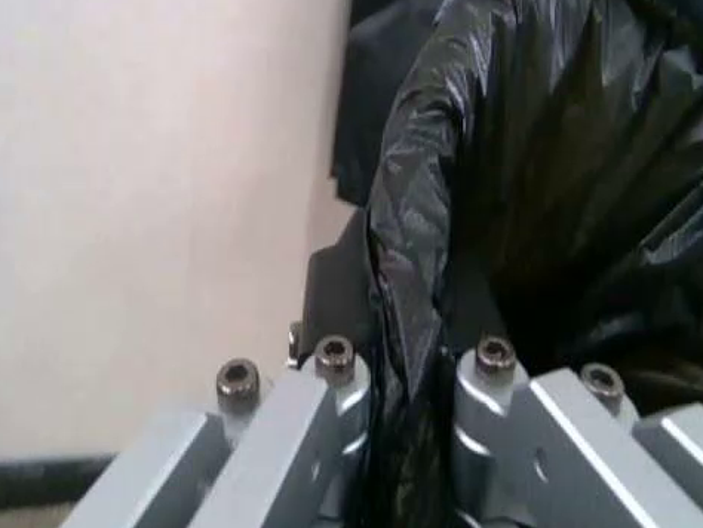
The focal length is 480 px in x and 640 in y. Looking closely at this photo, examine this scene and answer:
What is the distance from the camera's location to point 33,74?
0.345 meters

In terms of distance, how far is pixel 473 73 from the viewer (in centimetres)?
13.0

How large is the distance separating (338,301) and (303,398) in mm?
27

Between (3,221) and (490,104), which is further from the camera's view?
(3,221)

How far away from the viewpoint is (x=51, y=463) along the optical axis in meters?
0.513

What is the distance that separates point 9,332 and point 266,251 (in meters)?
0.240

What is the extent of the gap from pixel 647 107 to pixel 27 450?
58.5 cm

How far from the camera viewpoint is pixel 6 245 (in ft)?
1.301

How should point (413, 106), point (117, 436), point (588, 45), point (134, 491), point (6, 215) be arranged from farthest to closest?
point (117, 436), point (6, 215), point (588, 45), point (413, 106), point (134, 491)

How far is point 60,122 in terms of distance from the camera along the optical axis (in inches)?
14.34

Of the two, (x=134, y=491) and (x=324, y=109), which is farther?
(x=324, y=109)

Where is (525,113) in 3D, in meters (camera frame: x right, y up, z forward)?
(0.055, 0.035, 0.149)

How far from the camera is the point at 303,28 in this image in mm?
377

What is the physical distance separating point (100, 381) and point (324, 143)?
0.954 feet

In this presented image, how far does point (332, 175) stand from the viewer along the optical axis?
0.362 m

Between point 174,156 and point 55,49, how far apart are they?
4.00 inches

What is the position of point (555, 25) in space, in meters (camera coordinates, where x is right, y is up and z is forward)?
(0.063, 0.055, 0.145)

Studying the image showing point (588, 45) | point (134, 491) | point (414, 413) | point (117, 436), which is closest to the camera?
point (134, 491)

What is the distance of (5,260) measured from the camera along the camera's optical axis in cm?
40.2

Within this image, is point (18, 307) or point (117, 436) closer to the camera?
point (18, 307)

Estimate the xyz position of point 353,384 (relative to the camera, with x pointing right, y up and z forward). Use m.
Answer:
(0.001, -0.016, 0.088)

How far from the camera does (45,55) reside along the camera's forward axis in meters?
0.341
